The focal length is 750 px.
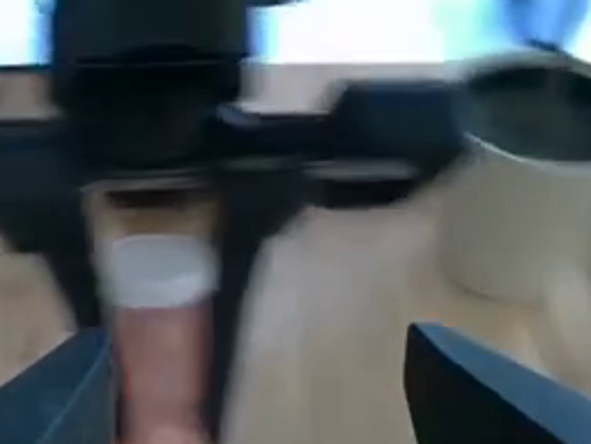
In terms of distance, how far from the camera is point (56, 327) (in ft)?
1.712

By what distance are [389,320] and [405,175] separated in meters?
0.330

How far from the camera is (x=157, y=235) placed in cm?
21.2

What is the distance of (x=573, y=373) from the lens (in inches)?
20.69

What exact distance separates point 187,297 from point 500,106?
39.2cm

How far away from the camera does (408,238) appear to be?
2.005 ft

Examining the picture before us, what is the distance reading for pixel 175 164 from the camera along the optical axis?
21.2 centimetres

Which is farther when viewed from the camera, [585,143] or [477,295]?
[477,295]

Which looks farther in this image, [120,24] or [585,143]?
[585,143]

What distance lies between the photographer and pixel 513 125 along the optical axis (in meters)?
0.533

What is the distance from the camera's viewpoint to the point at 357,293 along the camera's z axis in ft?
1.859

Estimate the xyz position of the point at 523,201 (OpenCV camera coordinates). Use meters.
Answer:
(0.140, -0.013, 0.487)

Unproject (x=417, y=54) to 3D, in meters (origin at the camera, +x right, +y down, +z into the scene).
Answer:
(0.127, -0.179, 0.819)

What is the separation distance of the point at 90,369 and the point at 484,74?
491mm

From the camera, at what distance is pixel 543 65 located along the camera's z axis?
1.770 ft

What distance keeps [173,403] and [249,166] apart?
72 mm

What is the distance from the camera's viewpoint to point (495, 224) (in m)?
0.511

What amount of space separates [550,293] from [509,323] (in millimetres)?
46

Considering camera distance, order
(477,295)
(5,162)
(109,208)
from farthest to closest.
(477,295) → (109,208) → (5,162)

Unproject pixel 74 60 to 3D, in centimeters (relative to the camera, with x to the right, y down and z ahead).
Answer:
(-6.1, -4.5, 20.0)

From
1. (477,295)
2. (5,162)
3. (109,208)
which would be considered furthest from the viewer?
(477,295)

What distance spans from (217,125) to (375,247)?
1.296ft
